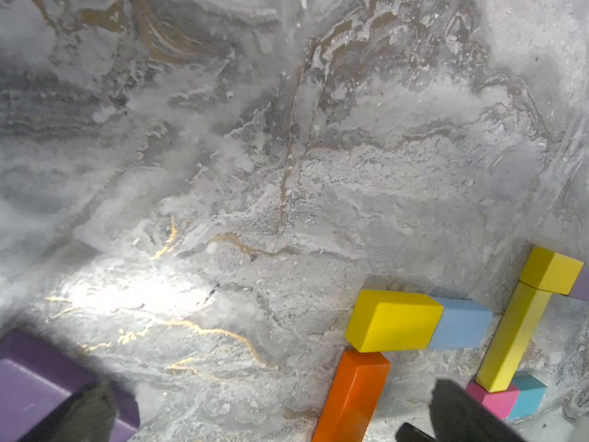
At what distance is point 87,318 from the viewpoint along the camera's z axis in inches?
4.97

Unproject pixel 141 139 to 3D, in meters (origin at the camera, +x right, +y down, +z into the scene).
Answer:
(-0.055, -0.027, 0.116)

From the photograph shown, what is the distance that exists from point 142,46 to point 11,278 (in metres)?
0.086

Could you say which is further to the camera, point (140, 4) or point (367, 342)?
point (367, 342)

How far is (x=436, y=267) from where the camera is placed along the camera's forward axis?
8.97 inches

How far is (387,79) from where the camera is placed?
162mm

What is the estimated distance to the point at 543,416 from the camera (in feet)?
1.406

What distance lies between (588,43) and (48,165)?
1.052 feet

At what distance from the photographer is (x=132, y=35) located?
0.105 meters

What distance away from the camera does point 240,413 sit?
18.2 centimetres

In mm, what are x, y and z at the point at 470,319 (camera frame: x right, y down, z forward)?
(118, 62, 239)

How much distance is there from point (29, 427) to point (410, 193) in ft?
0.637

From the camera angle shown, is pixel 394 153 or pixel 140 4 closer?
pixel 140 4

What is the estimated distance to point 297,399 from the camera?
0.658ft

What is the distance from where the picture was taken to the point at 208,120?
12.6cm

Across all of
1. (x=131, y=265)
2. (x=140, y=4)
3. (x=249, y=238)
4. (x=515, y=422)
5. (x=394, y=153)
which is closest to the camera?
(x=140, y=4)

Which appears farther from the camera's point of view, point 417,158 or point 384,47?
point 417,158

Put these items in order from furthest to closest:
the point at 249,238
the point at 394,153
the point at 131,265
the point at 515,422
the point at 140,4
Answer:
the point at 515,422 > the point at 394,153 > the point at 249,238 > the point at 131,265 > the point at 140,4

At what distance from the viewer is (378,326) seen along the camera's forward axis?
192mm

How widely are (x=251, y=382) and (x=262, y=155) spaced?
0.368 feet

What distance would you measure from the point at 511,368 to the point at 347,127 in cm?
26.2

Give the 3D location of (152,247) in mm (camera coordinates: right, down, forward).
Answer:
(-56, 9, 130)
